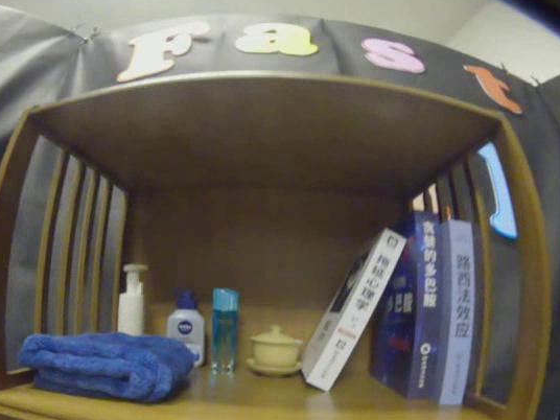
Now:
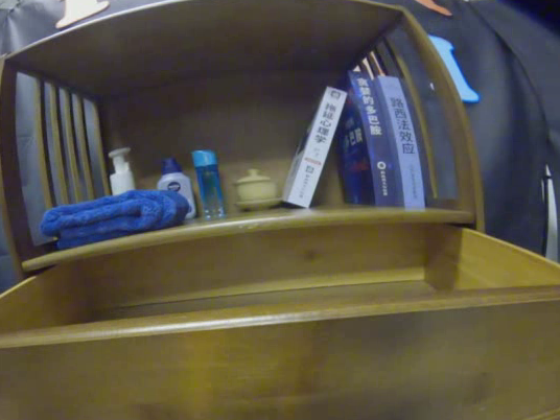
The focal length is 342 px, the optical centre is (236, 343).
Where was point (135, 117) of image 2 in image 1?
[164, 223]
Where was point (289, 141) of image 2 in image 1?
[325, 290]
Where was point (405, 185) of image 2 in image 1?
[447, 377]
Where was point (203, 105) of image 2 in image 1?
[240, 226]
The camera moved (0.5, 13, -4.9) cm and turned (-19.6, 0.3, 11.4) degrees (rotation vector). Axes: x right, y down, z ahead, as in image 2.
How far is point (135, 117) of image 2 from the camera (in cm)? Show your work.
Match in image 1: (164, 223)
Lens distortion: too large to triangulate
Depth ~ 54.2 cm
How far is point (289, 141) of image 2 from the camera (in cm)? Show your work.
Match in image 1: (325, 290)
Lens distortion: too large to triangulate
Depth ~ 56.3 cm
